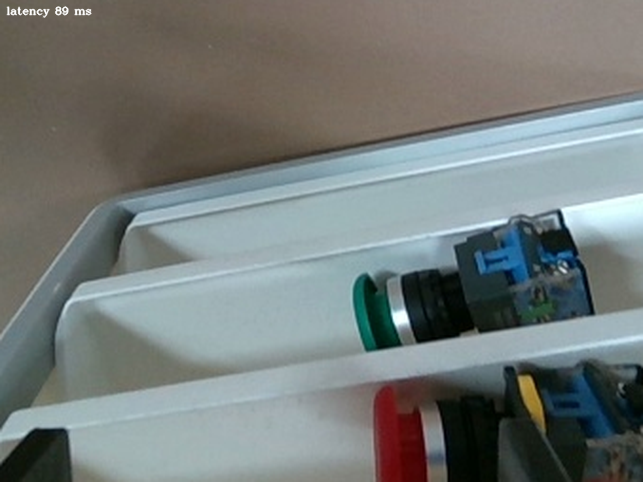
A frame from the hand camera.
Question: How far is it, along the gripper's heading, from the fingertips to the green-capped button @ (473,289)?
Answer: Close to 8 cm.

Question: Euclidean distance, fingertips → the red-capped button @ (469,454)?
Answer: That's about 5 cm.

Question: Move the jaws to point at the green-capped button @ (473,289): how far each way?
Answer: The offset is 5 cm right and 2 cm up.

